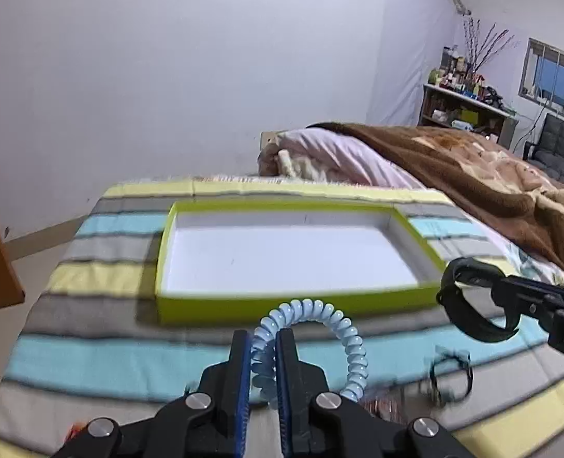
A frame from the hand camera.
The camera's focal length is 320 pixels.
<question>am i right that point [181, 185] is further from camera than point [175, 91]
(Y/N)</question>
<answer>N.</answer>
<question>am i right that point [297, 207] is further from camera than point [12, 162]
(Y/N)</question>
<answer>N.</answer>
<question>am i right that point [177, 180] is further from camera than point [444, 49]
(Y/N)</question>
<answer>N.</answer>
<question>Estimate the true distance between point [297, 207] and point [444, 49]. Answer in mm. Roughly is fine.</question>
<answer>2661</answer>
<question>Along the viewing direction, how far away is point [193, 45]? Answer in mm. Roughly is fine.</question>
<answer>1096</answer>
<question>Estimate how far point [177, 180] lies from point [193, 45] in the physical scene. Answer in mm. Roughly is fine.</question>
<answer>941</answer>
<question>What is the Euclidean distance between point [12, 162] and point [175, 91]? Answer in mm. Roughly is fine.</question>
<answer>707</answer>
